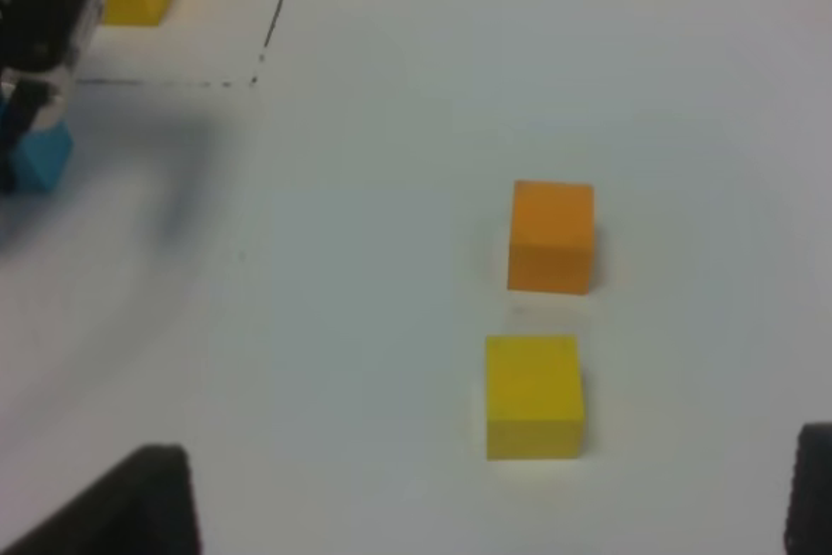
<question>Still short of the yellow cube at pixel 535,405 after the jaws advance 10 cm straight ahead? Write 1 for yes and 0 for no.</question>
<answer>1</answer>
<question>Need depth of the orange cube at pixel 552,235 from the camera. Use centimetres.</question>
<answer>Roughly 40.2 cm from the viewpoint.</answer>
